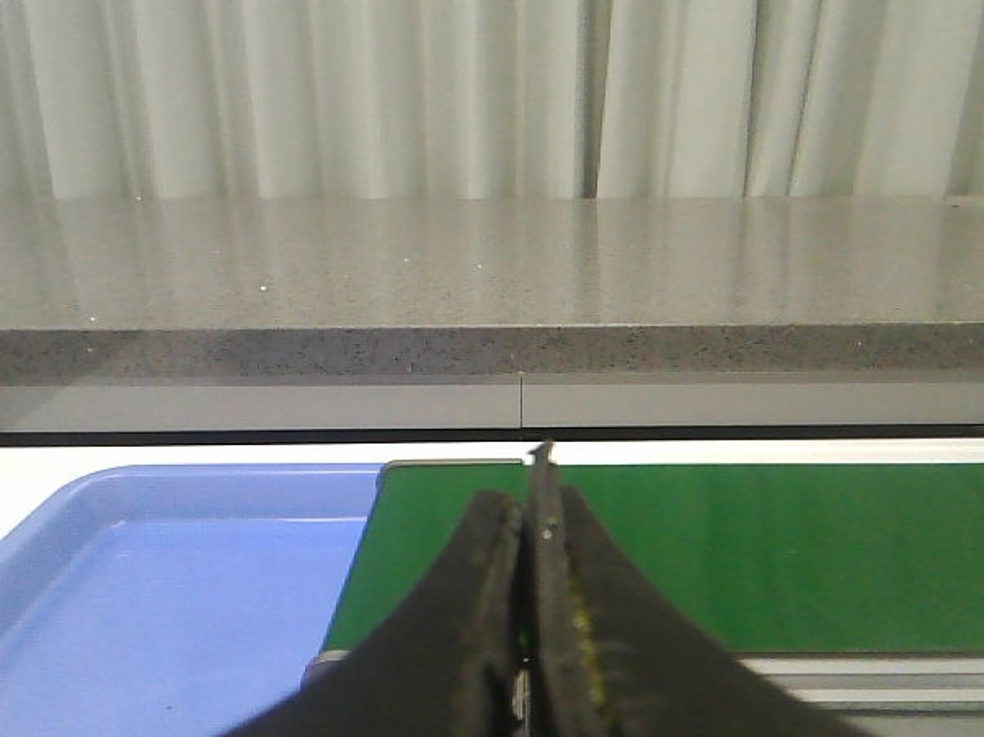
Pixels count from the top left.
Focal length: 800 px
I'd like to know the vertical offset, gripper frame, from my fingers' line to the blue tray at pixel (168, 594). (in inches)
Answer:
7.9 down
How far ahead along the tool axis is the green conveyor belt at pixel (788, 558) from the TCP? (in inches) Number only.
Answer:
8.0
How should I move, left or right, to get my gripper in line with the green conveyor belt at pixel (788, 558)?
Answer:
right
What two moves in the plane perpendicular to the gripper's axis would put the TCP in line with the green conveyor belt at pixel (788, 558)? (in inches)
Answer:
4.7 to the right, 5.3 down
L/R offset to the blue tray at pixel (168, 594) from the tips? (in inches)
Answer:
7.4 to the left
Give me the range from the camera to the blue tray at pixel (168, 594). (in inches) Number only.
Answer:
17.3
